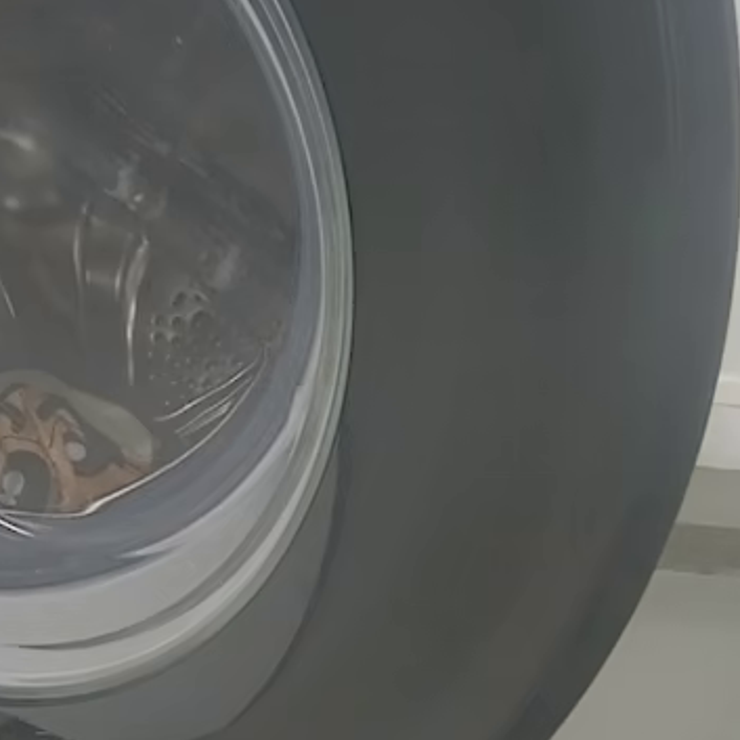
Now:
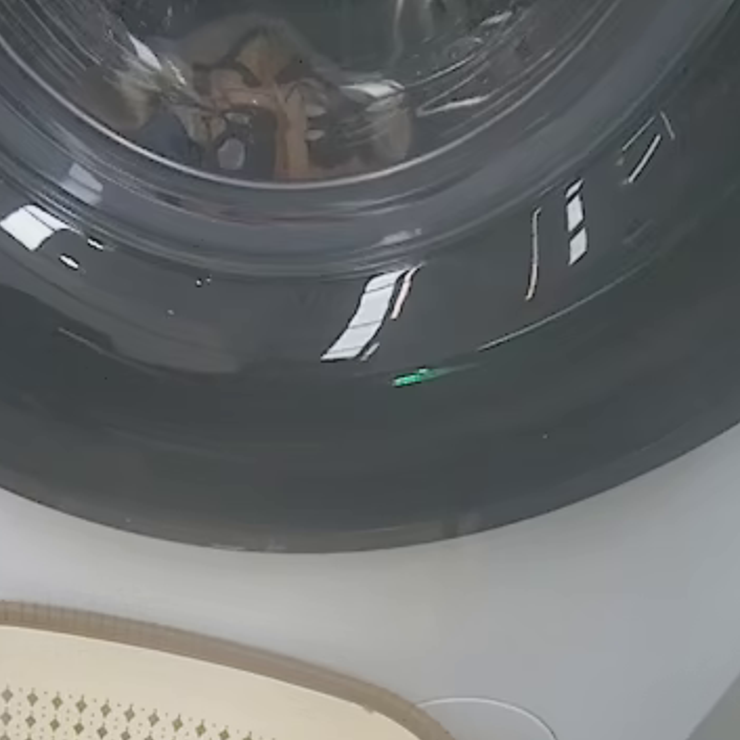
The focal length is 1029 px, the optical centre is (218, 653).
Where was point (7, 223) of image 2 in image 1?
out of view
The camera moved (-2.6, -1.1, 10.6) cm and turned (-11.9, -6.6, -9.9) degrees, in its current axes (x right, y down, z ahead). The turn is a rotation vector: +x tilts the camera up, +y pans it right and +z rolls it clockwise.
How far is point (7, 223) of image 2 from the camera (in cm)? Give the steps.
In image 1: out of view, so can't triangulate
Estimated depth ~ 35.0 cm
